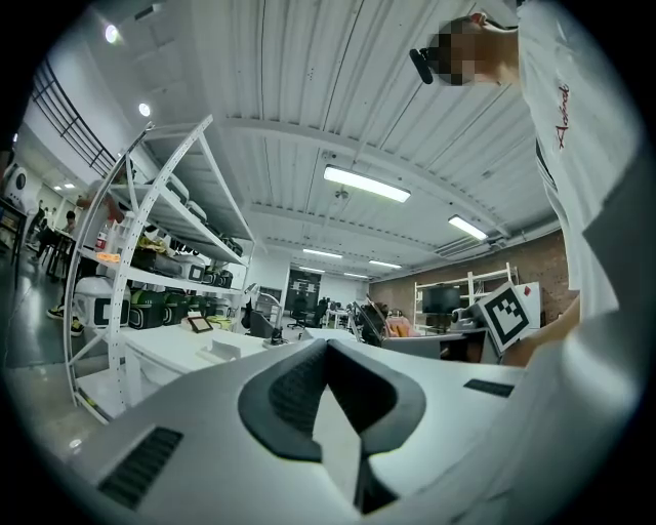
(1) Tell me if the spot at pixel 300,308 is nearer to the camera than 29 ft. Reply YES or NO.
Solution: YES
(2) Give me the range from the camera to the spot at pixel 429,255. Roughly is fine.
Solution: 14 ft
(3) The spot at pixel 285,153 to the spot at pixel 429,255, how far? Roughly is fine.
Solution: 15 ft
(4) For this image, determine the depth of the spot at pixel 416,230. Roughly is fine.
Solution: 11 ft
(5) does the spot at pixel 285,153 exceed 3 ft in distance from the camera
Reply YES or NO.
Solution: YES
